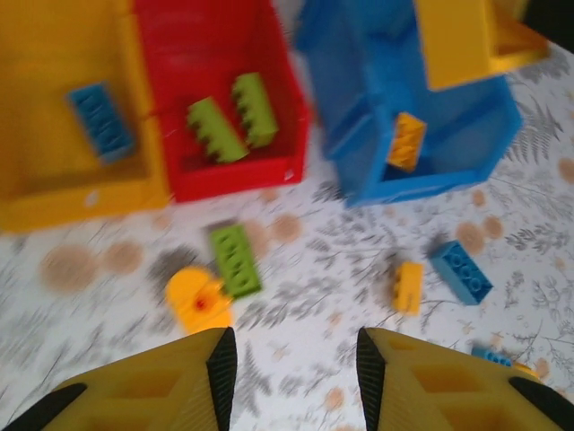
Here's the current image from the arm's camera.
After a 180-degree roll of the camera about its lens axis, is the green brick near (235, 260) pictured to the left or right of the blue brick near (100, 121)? left
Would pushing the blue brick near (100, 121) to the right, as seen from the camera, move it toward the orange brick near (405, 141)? yes
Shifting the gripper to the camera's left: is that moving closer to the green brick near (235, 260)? yes
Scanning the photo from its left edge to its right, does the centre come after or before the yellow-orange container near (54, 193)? after
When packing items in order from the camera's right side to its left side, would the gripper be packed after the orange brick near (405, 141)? yes
